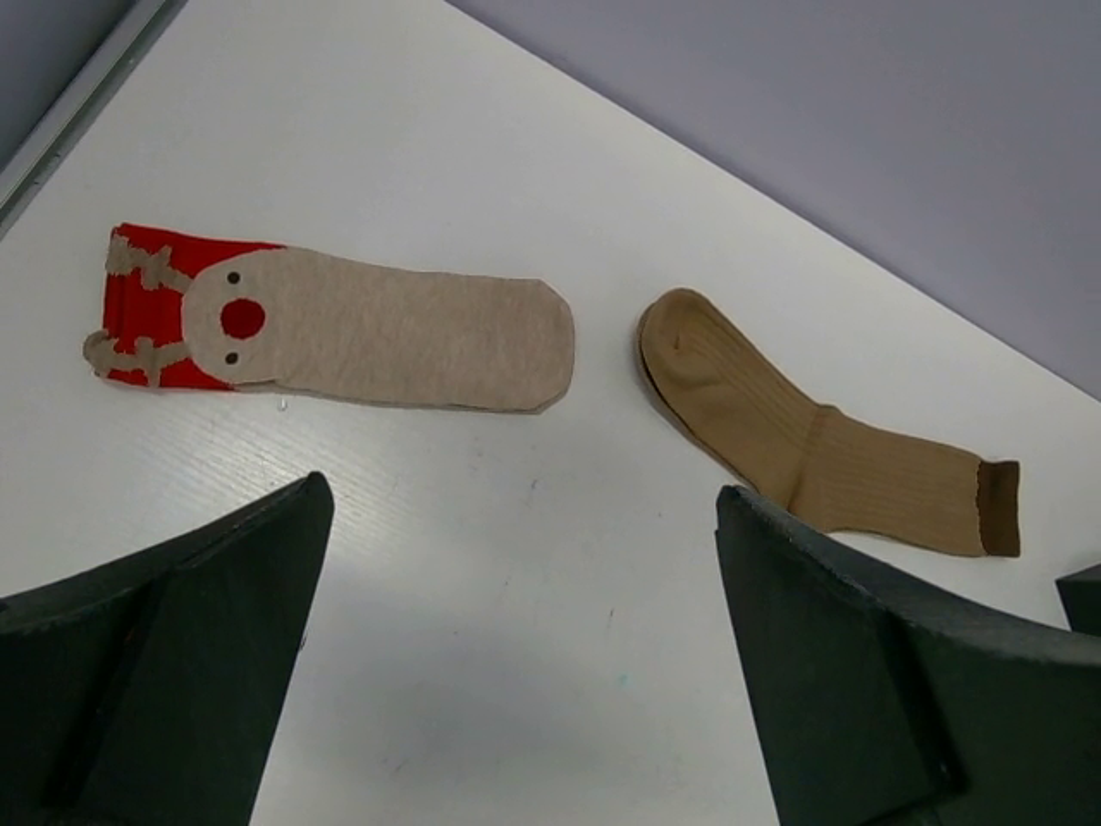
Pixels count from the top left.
1. Between the brown ribbed sock @ column 775, row 441 and the flat beige red-toed sock @ column 396, row 338, which would max() with key set to pixel x return, the flat beige red-toed sock @ column 396, row 338 or the brown ribbed sock @ column 775, row 441?
the brown ribbed sock
2. If this photo were mirrored horizontally, would the brown ribbed sock @ column 775, row 441 appear to the left or right of the flat beige red-toed sock @ column 396, row 338?
left
